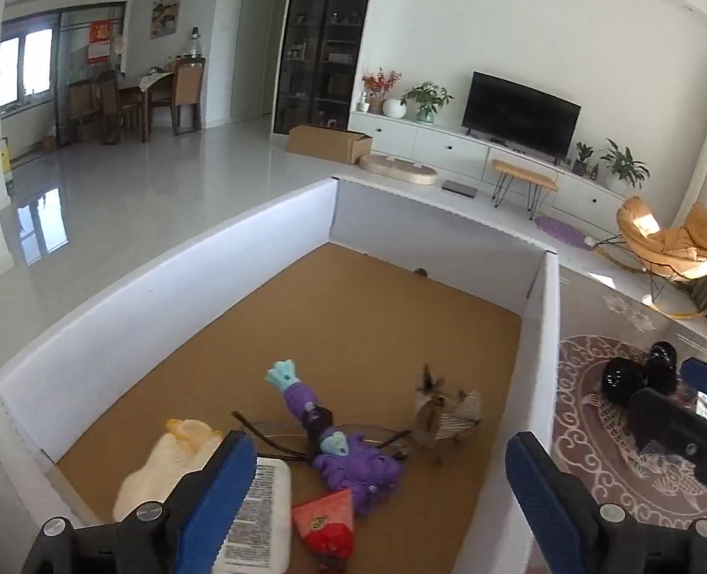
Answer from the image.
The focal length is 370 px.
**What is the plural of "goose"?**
Geese.

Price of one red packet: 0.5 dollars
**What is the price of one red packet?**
One red packet costs 0.5 dollars.

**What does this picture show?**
A gripper reaches over an open box holding a purple toy, a red packet and other small items, in a bright living room.

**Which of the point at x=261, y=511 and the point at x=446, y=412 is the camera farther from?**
The point at x=446, y=412.

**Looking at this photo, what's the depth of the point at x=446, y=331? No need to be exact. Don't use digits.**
Thirty-seven centimetres.

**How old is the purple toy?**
Can't tell from the photo.

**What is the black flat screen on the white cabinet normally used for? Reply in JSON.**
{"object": "television", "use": "watching shows and videos"}

